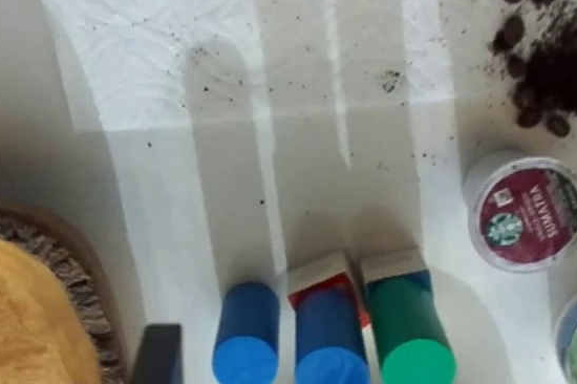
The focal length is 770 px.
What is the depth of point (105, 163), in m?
0.363
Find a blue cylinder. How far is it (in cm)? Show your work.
Location: (248, 328)
Edge pixels: (217, 337), (277, 339)
Size in pixels = √((277 - 217)² + (339 - 337)²) = 60 px
Real size ≈ 2.6 cm
Depth = focal length × real size / size in pixels = 770 × 2.6 / 60 = 33.4 cm
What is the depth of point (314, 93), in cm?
34.6
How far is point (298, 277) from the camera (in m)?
0.366
